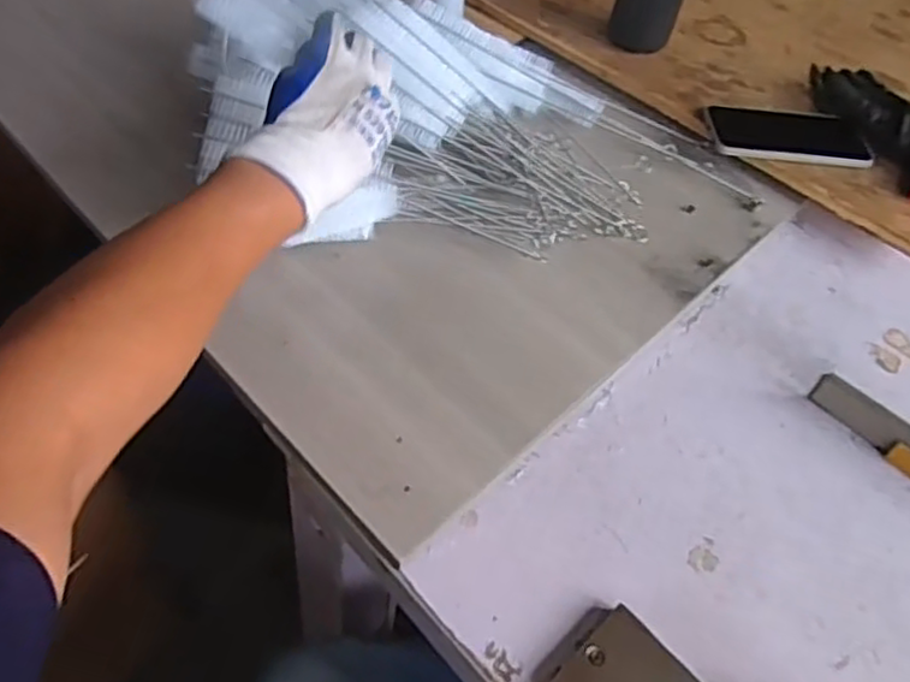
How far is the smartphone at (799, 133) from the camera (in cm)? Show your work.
Edges: (708, 131), (867, 145)
Physical span across the view: about 17.1 cm
Apparent span = sqrt((867 - 708)^2 + (145 - 131)^2) = 160 px
Focal length: about 780 px
Distance = focal length * physical span / apparent span = 780 * 17.1 / 160 = 83.4 cm
